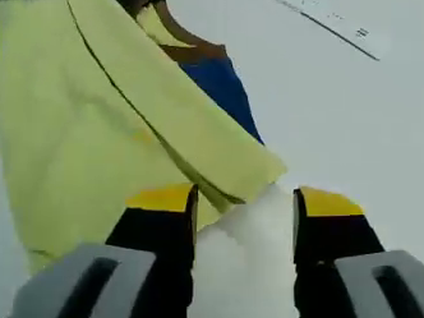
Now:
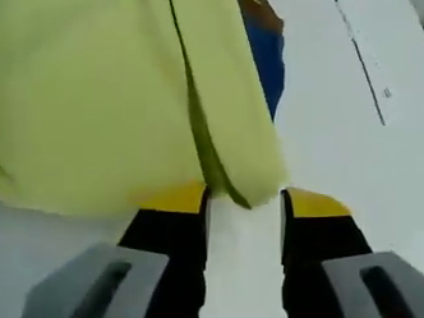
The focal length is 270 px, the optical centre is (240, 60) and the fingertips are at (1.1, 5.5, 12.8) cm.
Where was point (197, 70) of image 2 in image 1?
[161, 129]
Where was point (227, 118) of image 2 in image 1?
[204, 145]
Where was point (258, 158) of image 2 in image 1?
[244, 166]
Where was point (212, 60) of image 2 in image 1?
[172, 112]
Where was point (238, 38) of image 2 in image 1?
[184, 86]
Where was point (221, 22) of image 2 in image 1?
[165, 83]
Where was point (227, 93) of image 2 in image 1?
[196, 128]
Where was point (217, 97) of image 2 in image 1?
[189, 136]
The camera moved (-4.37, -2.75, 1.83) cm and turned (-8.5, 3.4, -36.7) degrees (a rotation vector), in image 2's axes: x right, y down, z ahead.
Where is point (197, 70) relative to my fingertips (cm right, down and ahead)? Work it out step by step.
In image 1: (161, 129)
Lens distortion: too large to triangulate
Depth by eye ≈ 14.8 cm
Right of the camera = (x - centre x) · depth / focal length = (197 - 240) · 14.8 / 270 = -2.4 cm
Down from the camera = (y - centre y) · depth / focal length = (70 - 60) · 14.8 / 270 = 0.5 cm
Offset = (right, down, depth) - fingertips = (-2.4, 0.5, 14.8) - (1.1, 5.5, 12.8) = (-3.5, -5.0, 2.0) cm
Between the fingers? no
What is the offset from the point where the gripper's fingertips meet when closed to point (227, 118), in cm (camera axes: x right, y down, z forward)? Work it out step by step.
In image 1: (204, 145)
Lens distortion: small
With the camera's turn undone = (204, 145) rotated by (8.5, -3.4, 36.7) degrees = (159, 64)
Parallax in x = 159 - 227 = -68 px
Pixels from centre = 159 - 240 = -81 px
Depth = (focal length · move right - pixels from centre · move ahead) / parallax = (270 · (-4.37) - (-81) · 1.83) / (-68) = (-1179.9 - (-148.23)) / (-68) = -1031.67 / (-68) = 15.2 cm
Right of the camera = (x - centre x) · depth / focal length = (227 - 240) · 15.2 / 270 = -0.7 cm
Down from the camera = (y - centre y) · depth / focal length = (118 - 60) · 15.2 / 270 = 3.3 cm
Offset = (right, down, depth) - fingertips = (-0.7, 3.3, 15.2) - (1.1, 5.5, 12.8) = (-1.8, -2.2, 2.4) cm
Between the fingers? no
